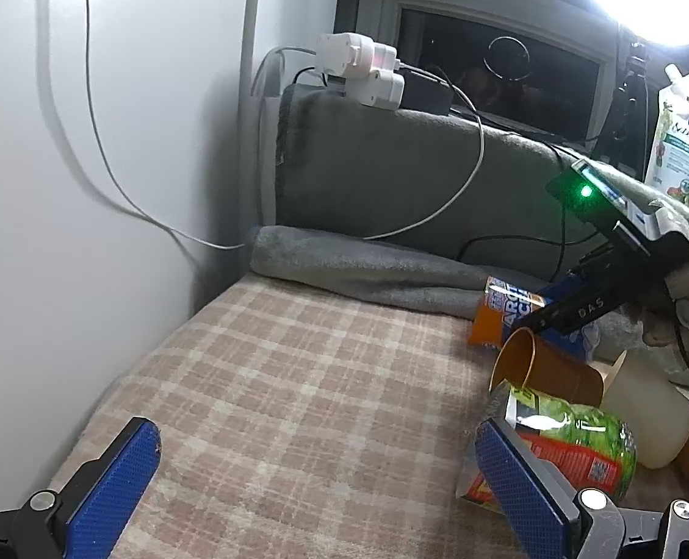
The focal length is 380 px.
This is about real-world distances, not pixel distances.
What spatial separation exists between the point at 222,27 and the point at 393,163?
23.0 centimetres

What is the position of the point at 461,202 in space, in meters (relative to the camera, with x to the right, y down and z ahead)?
(0.121, -0.081, 0.371)

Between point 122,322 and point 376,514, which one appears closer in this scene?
point 376,514

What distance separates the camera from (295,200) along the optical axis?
41.9 cm

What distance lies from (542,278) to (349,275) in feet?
0.70

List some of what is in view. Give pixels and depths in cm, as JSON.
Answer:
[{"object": "orange cup", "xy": [545, 367], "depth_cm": 23.4}, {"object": "checked cloth", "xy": [265, 394], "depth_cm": 25.5}]

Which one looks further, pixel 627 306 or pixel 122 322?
pixel 122 322

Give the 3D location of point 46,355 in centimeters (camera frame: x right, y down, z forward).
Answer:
(-21.1, 5.0, 20.1)

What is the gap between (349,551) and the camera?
161mm

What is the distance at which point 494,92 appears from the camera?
3.127 feet

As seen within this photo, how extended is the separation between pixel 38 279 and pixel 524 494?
0.909 ft

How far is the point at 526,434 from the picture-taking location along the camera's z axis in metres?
0.16

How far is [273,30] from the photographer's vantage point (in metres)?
0.38

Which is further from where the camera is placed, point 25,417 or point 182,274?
point 182,274

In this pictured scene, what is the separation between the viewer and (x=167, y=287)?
0.35m

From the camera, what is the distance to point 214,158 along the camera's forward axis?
373 millimetres

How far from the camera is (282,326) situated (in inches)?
12.89

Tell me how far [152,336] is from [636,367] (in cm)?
43.9
